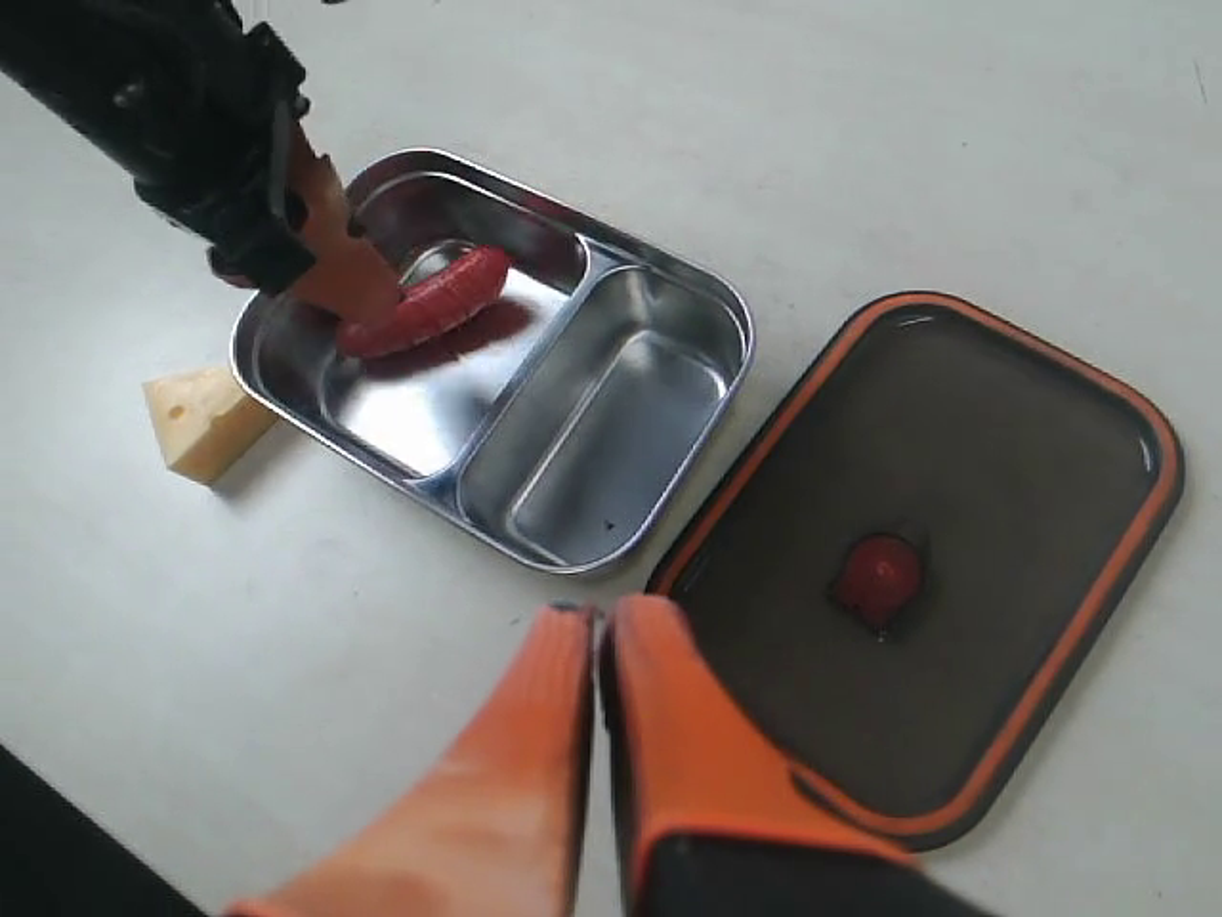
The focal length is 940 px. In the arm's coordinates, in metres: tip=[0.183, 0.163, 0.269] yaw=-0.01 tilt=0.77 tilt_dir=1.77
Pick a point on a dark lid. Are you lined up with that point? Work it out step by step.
Dark lid: pixel (898, 581)
Where the gripper would land if it went straight down: (728, 763)
Error right in the picture: about 0.071 m
Error up in the picture: about 0.069 m
Picture right, in the arm's axes = (cos(yaw), sin(yaw)) = (cos(-0.01), sin(-0.01)) = (1.000, -0.010)
Picture up, in the arm's axes = (-sin(yaw), cos(yaw)) = (0.010, 1.000)
Move = error right * picture right + error up * picture up = 0.071 * (1.000, -0.010) + 0.069 * (0.010, 1.000) = (0.072, 0.068) m
New position = tip + move = (0.183, 0.163) + (0.072, 0.068) = (0.255, 0.231) m
Length of the move = sqrt(0.072^2 + 0.068^2) = 0.099 m
Lined up (within 0.02 m)? 0.099 >= 0.02, so no
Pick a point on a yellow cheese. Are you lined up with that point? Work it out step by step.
Yellow cheese: pixel (205, 419)
Where the gripper would land if it went straight down: (728, 763)
Error right in the picture: about -0.243 m
Error up in the picture: about 0.153 m
Picture right, in the arm's axes = (cos(yaw), sin(yaw)) = (cos(-0.01), sin(-0.01)) = (1.000, -0.010)
Picture up, in the arm's axes = (-sin(yaw), cos(yaw)) = (0.010, 1.000)
Move = error right * picture right + error up * picture up = -0.243 * (1.000, -0.010) + 0.153 * (0.010, 1.000) = (-0.241, 0.155) m
New position = tip + move = (0.183, 0.163) + (-0.241, 0.155) = (-0.058, 0.318) m
Length of the move = sqrt((-0.241)^2 + 0.155^2) = 0.287 m
Lined up (within 0.02 m)? 0.287 >= 0.02, so no
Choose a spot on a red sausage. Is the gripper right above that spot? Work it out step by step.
Red sausage: pixel (461, 291)
Where the gripper would land if it went straight down: (728, 763)
Error right in the picture: about -0.121 m
Error up in the picture: about 0.214 m
Picture right, in the arm's axes = (cos(yaw), sin(yaw)) = (cos(-0.01), sin(-0.01)) = (1.000, -0.010)
Picture up, in the arm's axes = (-sin(yaw), cos(yaw)) = (0.010, 1.000)
Move = error right * picture right + error up * picture up = -0.121 * (1.000, -0.010) + 0.214 * (0.010, 1.000) = (-0.119, 0.215) m
New position = tip + move = (0.183, 0.163) + (-0.119, 0.215) = (0.064, 0.378) m
Length of the move = sqrt((-0.119)^2 + 0.215^2) = 0.246 m
Lined up (within 0.02 m)? 0.246 >= 0.02, so no
